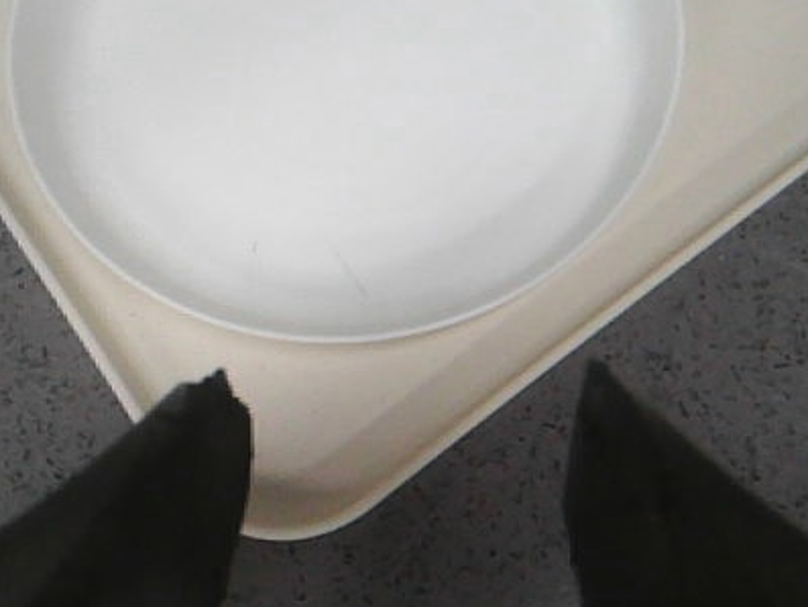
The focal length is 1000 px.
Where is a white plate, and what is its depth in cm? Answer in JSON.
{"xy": [349, 33], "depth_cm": 29.5}
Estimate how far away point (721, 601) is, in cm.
8.1
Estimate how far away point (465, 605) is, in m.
0.238
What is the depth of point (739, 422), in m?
0.251
